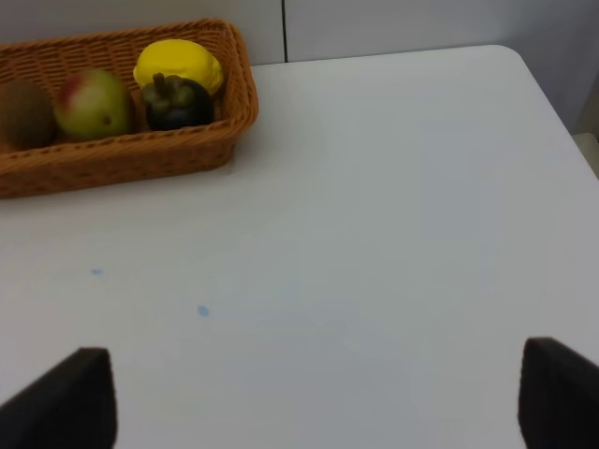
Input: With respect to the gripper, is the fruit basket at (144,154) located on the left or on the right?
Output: Left.
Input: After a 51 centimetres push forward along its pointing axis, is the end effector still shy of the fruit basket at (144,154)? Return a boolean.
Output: False
